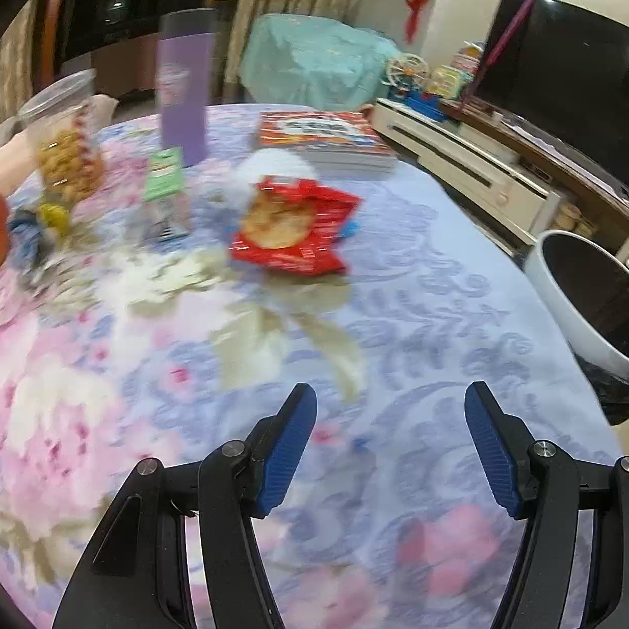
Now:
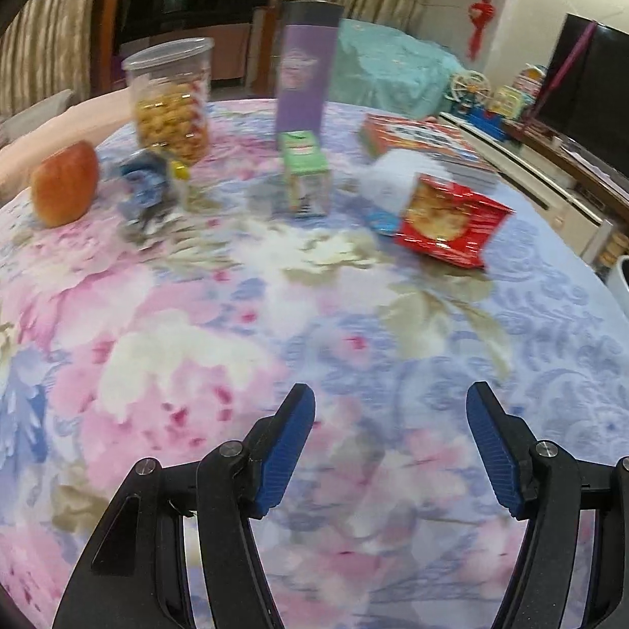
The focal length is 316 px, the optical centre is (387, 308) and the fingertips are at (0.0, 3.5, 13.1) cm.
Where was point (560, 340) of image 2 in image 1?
[439, 346]
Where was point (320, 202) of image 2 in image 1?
[179, 222]
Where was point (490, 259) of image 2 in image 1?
[356, 258]
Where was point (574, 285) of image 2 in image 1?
[471, 274]
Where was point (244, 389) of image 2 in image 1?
[96, 425]
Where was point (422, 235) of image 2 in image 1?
[257, 246]
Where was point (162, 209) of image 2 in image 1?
[44, 257]
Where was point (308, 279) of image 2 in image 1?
[149, 310]
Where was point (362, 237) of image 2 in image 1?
[214, 254]
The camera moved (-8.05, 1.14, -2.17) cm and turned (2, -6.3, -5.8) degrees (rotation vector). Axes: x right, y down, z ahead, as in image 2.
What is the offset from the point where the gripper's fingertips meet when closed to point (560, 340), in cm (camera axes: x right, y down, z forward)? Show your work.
Same point in image 1: (439, 346)
Lens distortion: too large to triangulate
Depth by eye ~ 21.5 cm
Right of the camera ~ 13.3 cm
Down from the camera ~ 2.4 cm
From the fingertips = (right, down, depth) - fingertips = (13.3, 2.4, 21.5) - (0.0, 3.5, 13.1) = (13.3, -1.1, 8.4) cm
Would closing now pinch that exact spot? no
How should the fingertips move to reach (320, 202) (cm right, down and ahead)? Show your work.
Same point in image 1: (179, 222)
Lens distortion: too large to triangulate
Depth by eye ~ 24.8 cm
Right of the camera ~ -5.6 cm
Down from the camera ~ -8.9 cm
From the fingertips = (right, down, depth) - fingertips = (-5.6, -8.9, 24.8) - (0.0, 3.5, 13.1) = (-5.6, -12.4, 11.7) cm
Would closing now pinch that exact spot? no
